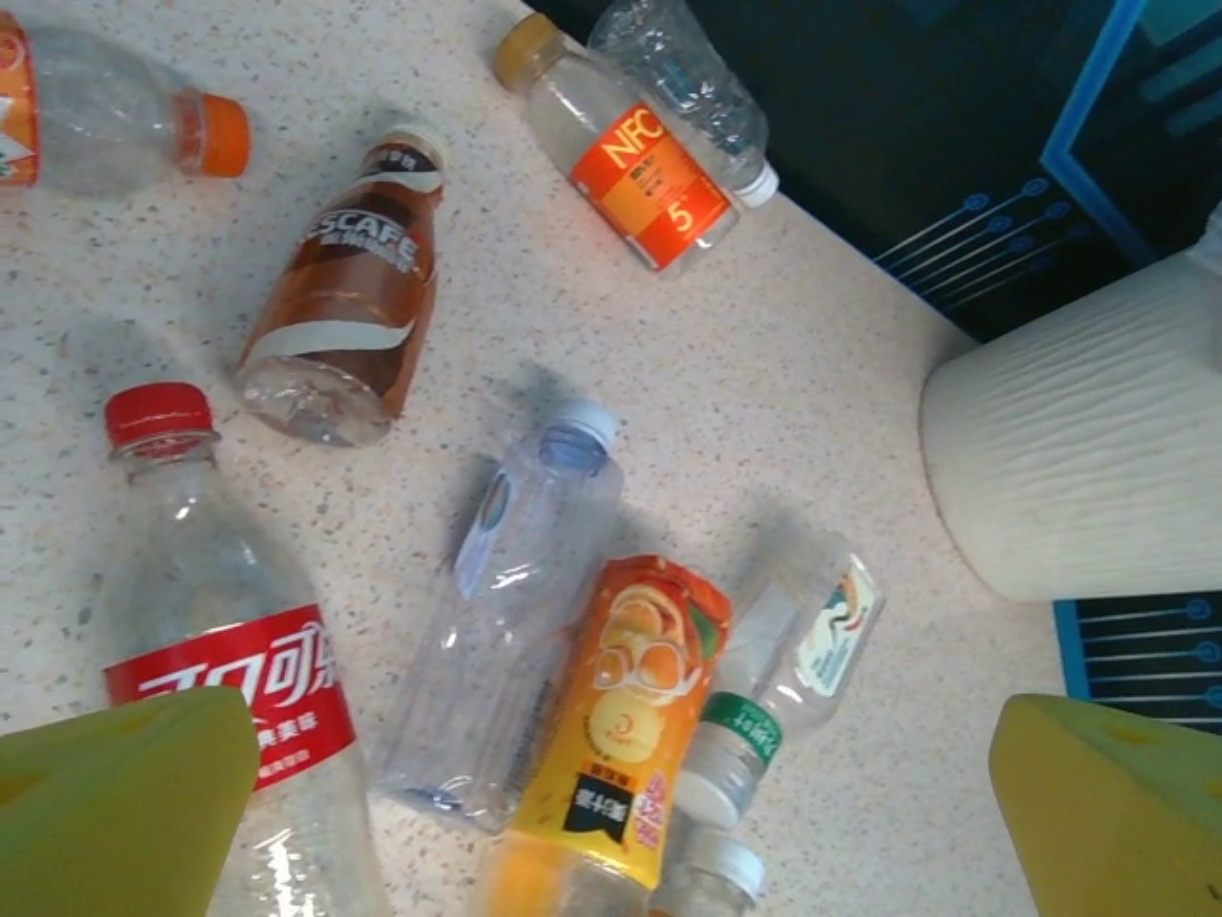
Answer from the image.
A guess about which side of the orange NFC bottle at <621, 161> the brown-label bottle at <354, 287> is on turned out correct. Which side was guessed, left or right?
Left.
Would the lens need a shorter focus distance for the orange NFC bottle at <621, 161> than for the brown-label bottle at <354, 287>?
No.
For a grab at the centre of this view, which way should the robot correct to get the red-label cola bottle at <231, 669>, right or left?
Left.
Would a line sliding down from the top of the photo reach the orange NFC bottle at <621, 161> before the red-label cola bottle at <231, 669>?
Yes.
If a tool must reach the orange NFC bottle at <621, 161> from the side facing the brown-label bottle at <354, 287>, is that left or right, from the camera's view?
Left.
